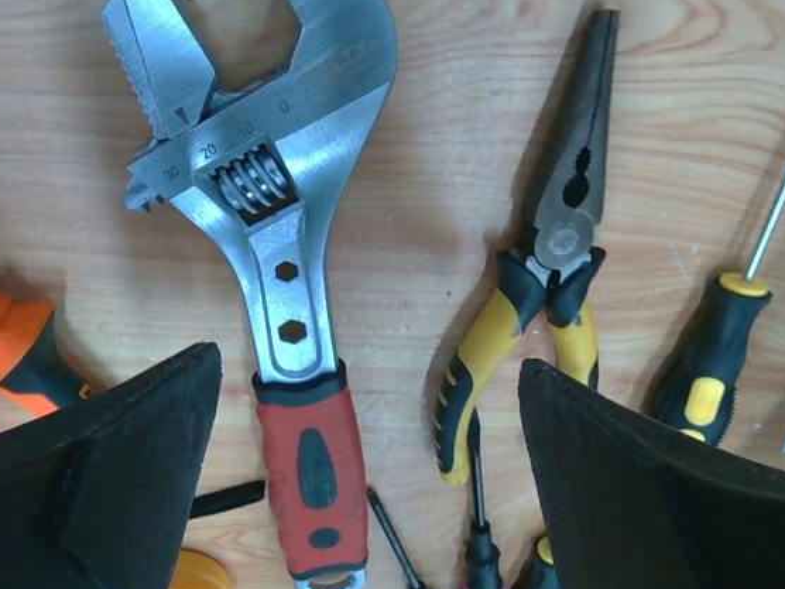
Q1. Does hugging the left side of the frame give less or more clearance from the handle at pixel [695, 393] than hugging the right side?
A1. more

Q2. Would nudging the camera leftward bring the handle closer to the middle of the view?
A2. no

